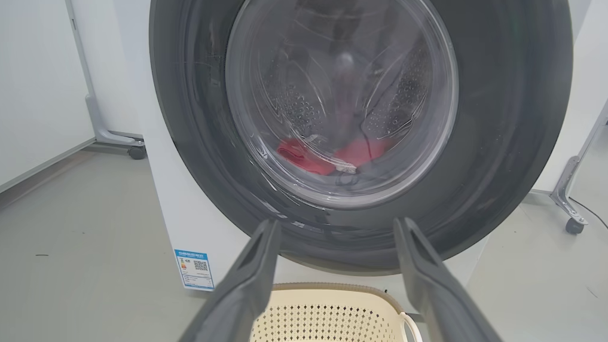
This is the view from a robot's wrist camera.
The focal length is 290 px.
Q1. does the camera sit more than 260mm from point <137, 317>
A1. Yes

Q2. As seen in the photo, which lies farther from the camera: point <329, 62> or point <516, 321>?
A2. My answer is point <516, 321>.

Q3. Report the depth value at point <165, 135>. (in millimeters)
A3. It's 417mm away.

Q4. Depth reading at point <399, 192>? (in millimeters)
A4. Depth: 389mm.

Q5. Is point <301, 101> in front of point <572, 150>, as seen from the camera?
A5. Yes

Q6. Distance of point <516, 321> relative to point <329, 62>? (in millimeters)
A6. Roughly 707mm.

